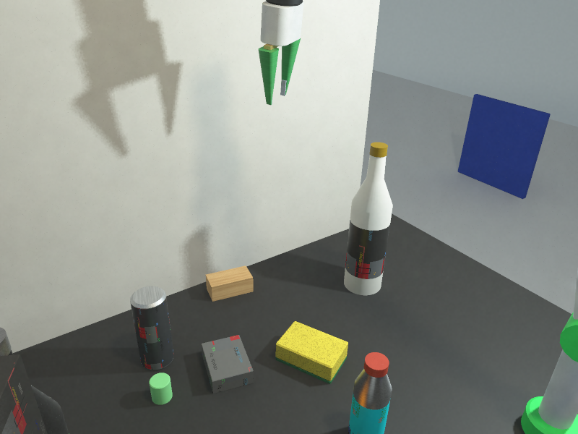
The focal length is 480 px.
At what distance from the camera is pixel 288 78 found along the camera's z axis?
0.815 m

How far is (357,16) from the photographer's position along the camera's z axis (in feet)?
3.589

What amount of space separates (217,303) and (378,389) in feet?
1.343

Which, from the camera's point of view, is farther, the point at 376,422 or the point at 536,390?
the point at 536,390

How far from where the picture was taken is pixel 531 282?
7.585 ft

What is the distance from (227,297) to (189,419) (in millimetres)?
278

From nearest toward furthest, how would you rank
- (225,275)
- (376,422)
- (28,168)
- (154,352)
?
(376,422) < (154,352) < (28,168) < (225,275)

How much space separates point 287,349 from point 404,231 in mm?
527

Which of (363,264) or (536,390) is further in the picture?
(363,264)

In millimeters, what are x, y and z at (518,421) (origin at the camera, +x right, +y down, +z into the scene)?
(337, 300, 705)

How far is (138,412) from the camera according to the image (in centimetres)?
70.2

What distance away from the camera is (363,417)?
24.43 inches

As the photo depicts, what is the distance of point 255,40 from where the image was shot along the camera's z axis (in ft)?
3.174

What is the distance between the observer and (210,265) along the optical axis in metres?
1.144

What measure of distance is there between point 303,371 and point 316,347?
0.044 meters

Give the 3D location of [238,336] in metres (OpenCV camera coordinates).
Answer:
(-0.086, 0.201, 0.805)

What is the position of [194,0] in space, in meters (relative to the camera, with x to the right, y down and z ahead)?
(-0.170, -0.390, 0.864)

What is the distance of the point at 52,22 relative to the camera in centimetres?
75.0

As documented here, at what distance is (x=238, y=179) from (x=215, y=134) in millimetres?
126

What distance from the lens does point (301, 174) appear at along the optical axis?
1.195 m

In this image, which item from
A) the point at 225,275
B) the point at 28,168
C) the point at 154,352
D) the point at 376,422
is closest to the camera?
the point at 376,422

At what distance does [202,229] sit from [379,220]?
0.421m
